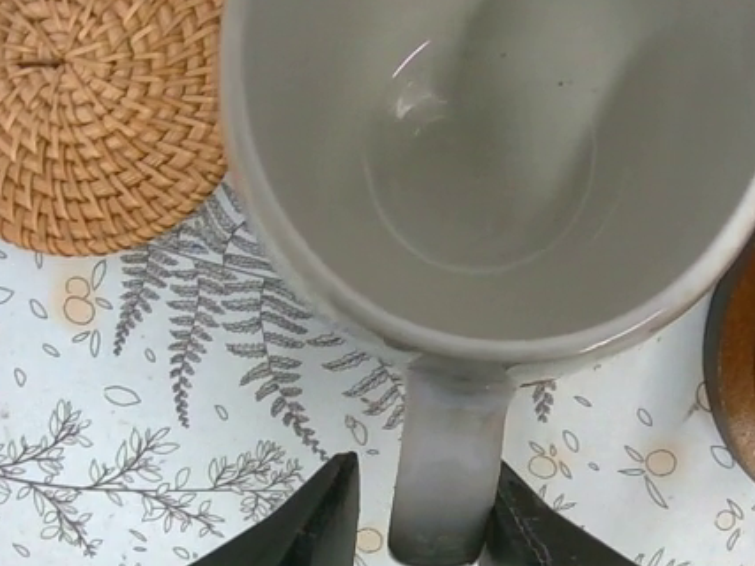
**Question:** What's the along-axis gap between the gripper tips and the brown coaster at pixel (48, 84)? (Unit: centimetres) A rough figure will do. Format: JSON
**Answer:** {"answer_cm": 9}

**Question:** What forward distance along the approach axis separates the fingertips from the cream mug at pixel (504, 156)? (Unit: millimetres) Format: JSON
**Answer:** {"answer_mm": 59}

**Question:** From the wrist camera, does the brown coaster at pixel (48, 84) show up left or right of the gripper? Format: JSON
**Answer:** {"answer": "left"}

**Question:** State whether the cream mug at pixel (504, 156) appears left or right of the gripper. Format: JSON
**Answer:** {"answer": "right"}

